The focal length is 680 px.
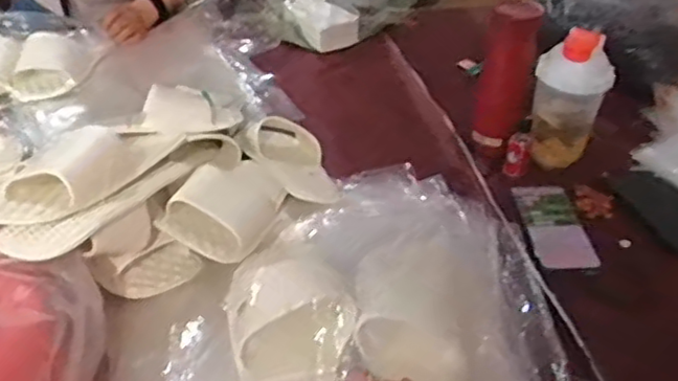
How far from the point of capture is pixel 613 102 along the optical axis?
1144mm

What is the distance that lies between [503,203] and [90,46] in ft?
2.54

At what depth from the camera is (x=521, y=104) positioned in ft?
4.72

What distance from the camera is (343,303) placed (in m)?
0.63

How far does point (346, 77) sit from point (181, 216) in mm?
559

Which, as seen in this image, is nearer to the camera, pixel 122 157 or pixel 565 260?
pixel 122 157

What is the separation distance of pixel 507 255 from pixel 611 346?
5.99 inches

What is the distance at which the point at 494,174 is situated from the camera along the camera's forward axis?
105.0 centimetres

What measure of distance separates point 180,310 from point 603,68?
2.085 ft

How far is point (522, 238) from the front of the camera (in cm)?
84.9

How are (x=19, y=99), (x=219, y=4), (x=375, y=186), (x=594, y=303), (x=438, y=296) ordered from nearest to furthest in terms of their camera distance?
1. (x=438, y=296)
2. (x=594, y=303)
3. (x=375, y=186)
4. (x=19, y=99)
5. (x=219, y=4)

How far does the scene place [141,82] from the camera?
113.9 centimetres

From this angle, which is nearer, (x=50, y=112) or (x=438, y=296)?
(x=438, y=296)

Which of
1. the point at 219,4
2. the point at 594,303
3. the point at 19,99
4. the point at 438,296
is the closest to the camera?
the point at 438,296

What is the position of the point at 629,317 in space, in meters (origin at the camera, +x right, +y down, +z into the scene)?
(0.329, 0.144, 0.768)

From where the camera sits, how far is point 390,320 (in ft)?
2.07

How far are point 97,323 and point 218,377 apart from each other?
0.12 meters

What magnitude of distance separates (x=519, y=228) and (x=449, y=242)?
0.391 feet

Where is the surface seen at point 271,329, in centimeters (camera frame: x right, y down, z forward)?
(-6.3, 13.0, 64.0)

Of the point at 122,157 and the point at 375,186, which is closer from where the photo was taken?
the point at 122,157

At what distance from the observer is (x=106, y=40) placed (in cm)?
125.3

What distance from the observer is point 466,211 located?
862mm

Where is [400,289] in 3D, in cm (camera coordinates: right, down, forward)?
(6.2, 9.9, 68.5)
